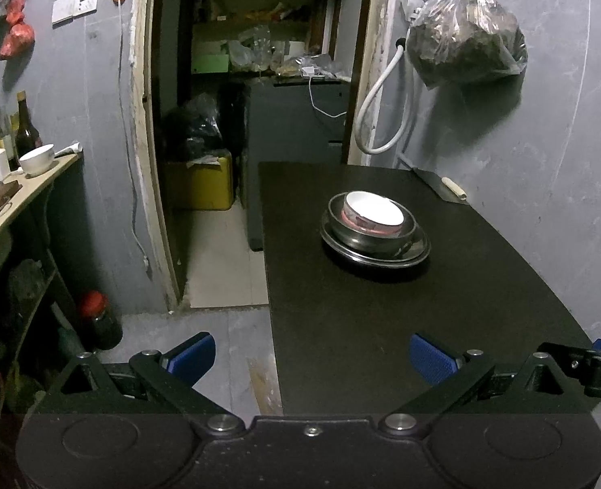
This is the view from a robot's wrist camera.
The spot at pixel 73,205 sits 865 millimeters from the camera.
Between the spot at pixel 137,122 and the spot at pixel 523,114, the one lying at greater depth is the spot at pixel 137,122.
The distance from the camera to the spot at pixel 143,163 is 877 millimeters.
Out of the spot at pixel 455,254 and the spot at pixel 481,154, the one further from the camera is the spot at pixel 481,154.
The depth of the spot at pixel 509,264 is 451 millimeters.
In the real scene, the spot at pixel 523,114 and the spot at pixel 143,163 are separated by 1054 millimeters, point to point.
